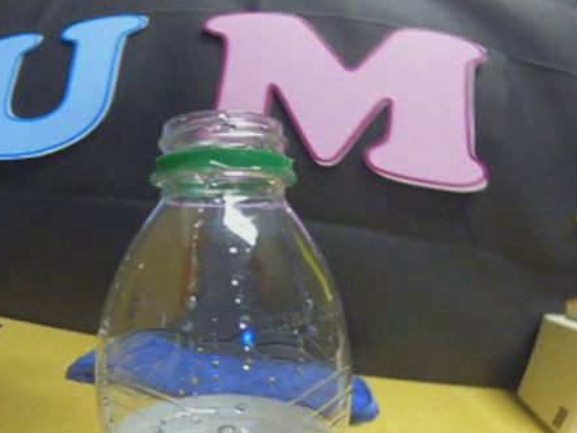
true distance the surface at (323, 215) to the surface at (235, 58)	11.2 in
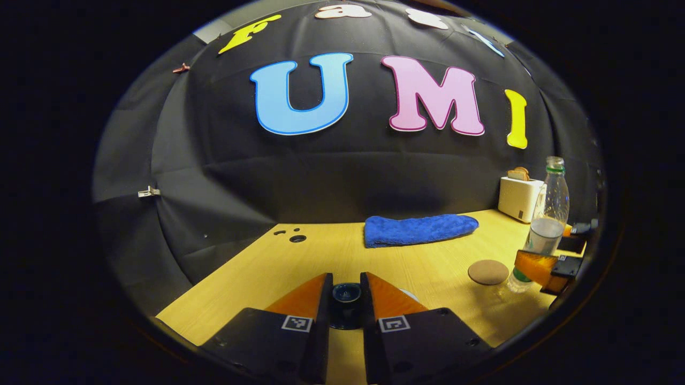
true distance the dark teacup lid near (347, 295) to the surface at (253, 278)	11.5 in
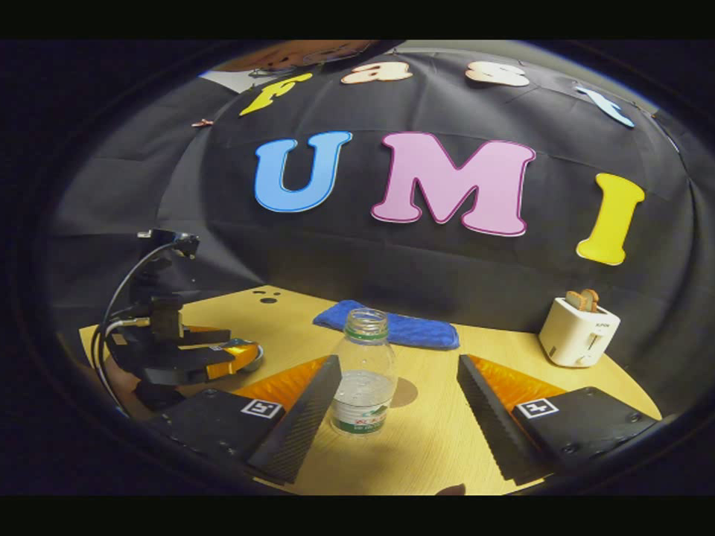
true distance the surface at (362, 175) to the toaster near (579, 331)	28.2 in
